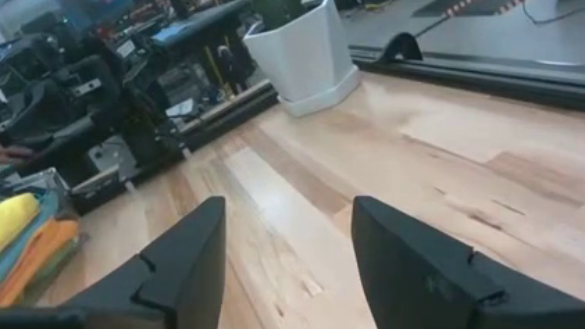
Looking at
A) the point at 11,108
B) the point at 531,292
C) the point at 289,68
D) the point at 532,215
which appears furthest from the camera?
the point at 289,68

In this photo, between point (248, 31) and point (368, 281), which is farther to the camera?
point (248, 31)

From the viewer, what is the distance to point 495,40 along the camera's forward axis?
9.741 ft

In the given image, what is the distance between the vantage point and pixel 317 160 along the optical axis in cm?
53.9

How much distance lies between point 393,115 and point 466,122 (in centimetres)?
9.6

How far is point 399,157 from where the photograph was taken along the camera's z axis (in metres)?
0.470

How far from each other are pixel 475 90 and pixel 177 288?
520mm

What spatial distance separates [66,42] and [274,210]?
0.368m

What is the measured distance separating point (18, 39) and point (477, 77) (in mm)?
548

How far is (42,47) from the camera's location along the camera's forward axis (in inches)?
20.34

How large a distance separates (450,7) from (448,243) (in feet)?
13.565

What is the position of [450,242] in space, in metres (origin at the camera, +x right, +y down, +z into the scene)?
(0.027, 0.013, 0.083)

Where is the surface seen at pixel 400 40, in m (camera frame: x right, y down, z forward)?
(0.159, -0.184, 0.678)

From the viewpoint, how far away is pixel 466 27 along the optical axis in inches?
132.97

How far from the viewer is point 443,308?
7.0cm

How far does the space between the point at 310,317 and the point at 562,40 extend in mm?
2809

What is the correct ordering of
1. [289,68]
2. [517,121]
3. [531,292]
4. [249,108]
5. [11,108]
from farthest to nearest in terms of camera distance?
[249,108] > [289,68] > [11,108] > [517,121] > [531,292]

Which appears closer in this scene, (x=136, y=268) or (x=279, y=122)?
(x=136, y=268)

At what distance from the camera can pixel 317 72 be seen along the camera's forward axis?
0.644 meters

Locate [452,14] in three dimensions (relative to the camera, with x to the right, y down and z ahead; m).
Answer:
(1.279, -1.217, 3.704)

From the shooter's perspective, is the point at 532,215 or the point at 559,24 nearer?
the point at 532,215

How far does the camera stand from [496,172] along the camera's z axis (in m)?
0.390

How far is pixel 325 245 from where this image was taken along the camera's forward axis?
40.0cm
